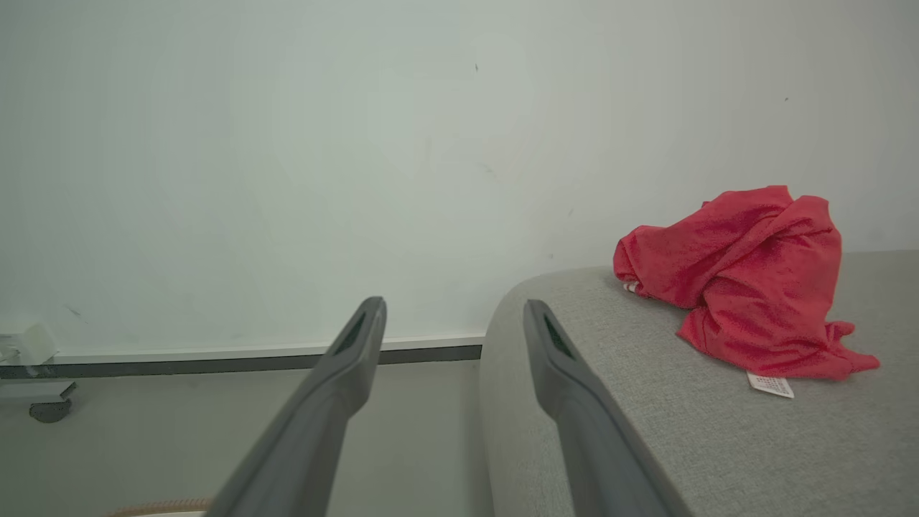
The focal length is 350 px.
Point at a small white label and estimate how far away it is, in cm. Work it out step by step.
Location: (770, 384)
Edge pixels: (749, 381), (791, 389)
Apparent size = sqrt((791 - 749)^2 + (389 - 381)^2) = 43 px
Actual size: about 2.8 cm
Depth = focal length * actual size / apparent size = 350 * 2.8 / 43 = 22.8 cm
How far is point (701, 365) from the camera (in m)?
0.277
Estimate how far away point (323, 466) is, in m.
0.069
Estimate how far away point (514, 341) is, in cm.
39.2
